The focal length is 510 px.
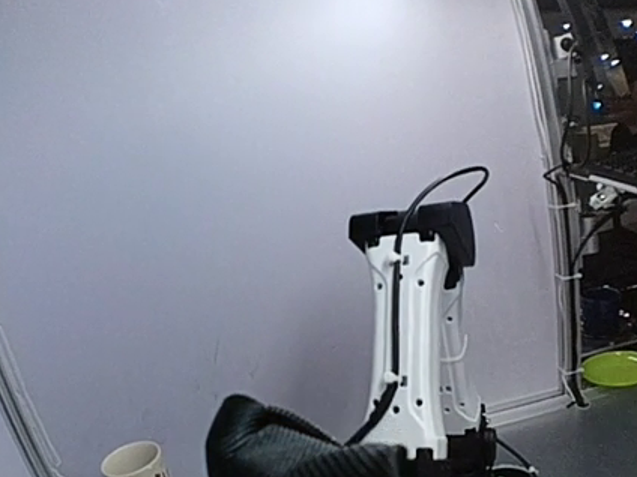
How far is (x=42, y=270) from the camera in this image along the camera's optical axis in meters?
0.787

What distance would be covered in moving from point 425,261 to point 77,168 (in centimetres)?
61.2

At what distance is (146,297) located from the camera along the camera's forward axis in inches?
31.15

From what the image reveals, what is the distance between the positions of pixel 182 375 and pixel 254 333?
0.151m

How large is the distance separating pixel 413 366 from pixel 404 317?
0.131 ft

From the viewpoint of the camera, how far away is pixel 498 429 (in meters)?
0.742

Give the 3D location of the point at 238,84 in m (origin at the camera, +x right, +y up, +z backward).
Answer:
(-0.118, 0.233, -0.734)

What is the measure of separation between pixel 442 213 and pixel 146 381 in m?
0.631

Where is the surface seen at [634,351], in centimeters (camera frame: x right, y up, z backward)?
(63.1, -20.4, -85.4)

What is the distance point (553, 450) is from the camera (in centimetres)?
65.1

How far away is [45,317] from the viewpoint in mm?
801

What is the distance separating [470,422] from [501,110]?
460 mm

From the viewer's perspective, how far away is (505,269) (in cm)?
76.5

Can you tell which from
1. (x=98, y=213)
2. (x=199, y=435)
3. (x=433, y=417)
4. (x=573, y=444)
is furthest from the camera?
(x=199, y=435)

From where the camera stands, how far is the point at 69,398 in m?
0.827

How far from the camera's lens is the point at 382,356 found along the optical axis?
0.383 m

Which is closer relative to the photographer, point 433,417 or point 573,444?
point 433,417

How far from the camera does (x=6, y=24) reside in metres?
0.716

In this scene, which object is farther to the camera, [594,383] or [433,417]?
[594,383]

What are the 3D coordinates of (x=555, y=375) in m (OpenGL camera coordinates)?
(0.414, -0.227, -0.791)

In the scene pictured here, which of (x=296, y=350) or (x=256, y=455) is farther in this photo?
(x=296, y=350)

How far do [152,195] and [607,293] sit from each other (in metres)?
0.927

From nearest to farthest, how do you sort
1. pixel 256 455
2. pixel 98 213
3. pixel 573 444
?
pixel 256 455 < pixel 573 444 < pixel 98 213
